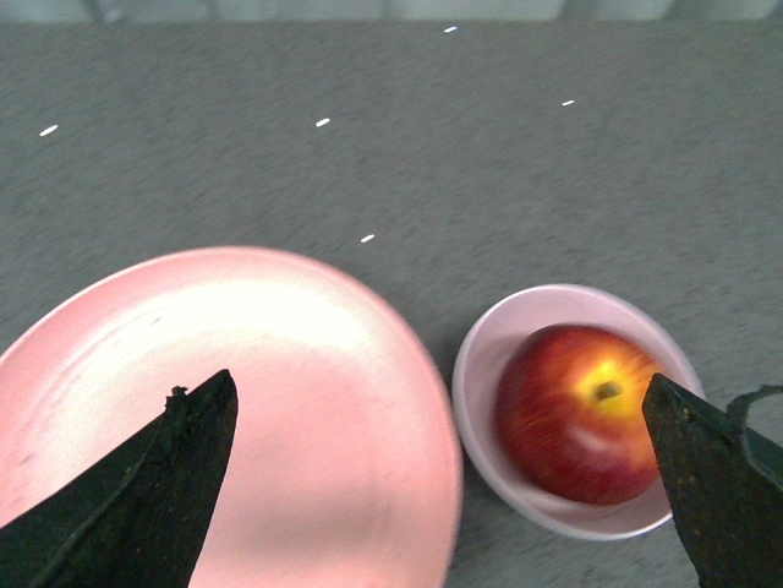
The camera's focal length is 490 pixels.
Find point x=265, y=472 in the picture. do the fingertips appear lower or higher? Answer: higher
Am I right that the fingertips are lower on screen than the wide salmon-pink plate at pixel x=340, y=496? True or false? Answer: false
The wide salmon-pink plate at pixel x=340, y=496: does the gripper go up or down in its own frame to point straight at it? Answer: down
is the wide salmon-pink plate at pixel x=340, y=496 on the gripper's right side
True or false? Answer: false
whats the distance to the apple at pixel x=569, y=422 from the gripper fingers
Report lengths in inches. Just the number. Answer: 4.6
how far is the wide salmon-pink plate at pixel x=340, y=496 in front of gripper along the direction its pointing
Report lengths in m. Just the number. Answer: 0.075
